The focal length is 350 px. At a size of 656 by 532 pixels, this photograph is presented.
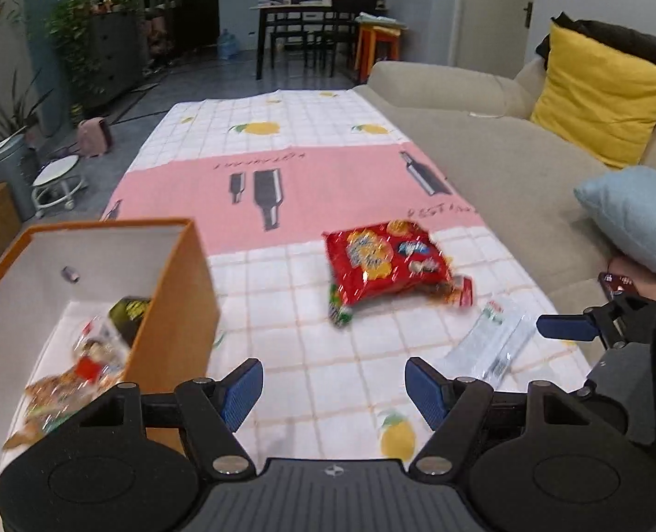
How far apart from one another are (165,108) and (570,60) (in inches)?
103.44

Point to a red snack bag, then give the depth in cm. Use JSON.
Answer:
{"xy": [385, 263], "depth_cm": 34.2}

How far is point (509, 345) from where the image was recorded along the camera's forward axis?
0.30 meters

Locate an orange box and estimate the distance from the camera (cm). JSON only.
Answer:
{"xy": [165, 306], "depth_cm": 21.2}

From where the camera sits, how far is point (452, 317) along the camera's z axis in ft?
1.11

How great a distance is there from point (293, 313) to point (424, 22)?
2.66 m

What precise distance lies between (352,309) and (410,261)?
76mm

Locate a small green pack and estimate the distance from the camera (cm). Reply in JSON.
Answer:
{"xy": [340, 313], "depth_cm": 31.8}

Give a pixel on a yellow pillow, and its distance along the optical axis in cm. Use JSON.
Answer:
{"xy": [601, 93], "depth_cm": 65.8}

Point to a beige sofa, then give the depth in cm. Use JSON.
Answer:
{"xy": [495, 159], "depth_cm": 64.6}

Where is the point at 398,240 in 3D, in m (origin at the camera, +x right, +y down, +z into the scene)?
(0.075, -0.027, 0.361)

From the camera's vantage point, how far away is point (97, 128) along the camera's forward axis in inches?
61.00

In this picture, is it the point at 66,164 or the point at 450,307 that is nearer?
the point at 450,307

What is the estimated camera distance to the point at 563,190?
22.56 inches

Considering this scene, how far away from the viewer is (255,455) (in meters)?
0.23

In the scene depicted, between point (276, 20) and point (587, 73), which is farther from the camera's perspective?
point (276, 20)

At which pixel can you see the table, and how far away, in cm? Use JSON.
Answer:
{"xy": [284, 343], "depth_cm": 31.6}

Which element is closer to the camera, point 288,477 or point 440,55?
point 288,477

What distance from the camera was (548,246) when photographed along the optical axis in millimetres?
446

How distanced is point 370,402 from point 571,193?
0.60m

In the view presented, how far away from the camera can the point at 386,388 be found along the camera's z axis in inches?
11.10

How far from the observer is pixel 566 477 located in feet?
0.15

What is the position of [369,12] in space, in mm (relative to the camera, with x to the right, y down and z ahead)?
(357, -2281, 2474)
